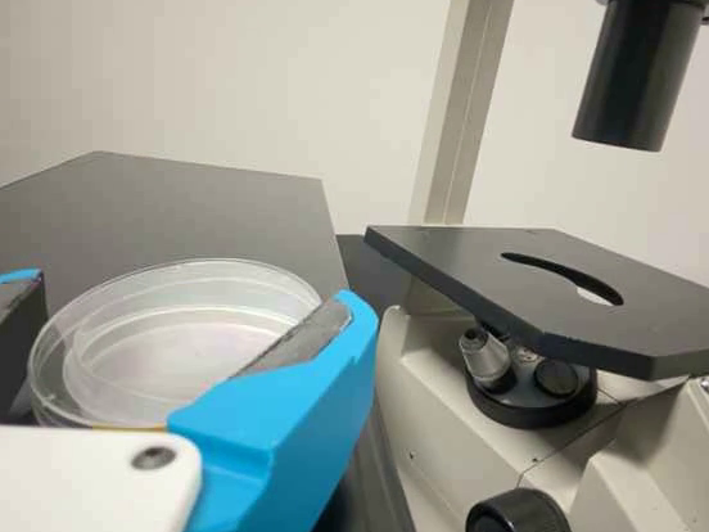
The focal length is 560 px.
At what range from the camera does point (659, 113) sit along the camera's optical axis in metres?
0.286

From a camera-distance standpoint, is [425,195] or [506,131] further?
[506,131]

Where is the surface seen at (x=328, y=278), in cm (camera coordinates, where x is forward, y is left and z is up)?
(33.5, 1.6, -0.7)

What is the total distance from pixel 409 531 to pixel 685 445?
16.1 centimetres

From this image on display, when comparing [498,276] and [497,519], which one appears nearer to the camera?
[497,519]

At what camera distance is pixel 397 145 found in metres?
1.046

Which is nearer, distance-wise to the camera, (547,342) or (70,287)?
(547,342)

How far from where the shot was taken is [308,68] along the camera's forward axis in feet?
3.254

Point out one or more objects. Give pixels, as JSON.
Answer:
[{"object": "petri dish", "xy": [161, 359]}, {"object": "clear lid", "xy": [181, 282]}]

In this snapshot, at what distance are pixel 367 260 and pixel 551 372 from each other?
636 millimetres

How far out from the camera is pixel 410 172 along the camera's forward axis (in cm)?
106.5

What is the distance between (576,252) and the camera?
0.391m

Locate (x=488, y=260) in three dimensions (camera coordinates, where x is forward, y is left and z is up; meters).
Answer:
(0.338, -0.081, 0.004)

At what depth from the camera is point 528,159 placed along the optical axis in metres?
1.062

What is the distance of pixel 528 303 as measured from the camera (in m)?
0.274

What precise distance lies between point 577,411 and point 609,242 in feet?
2.949

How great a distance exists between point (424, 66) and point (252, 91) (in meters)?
0.313

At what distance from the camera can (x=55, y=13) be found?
0.942 meters
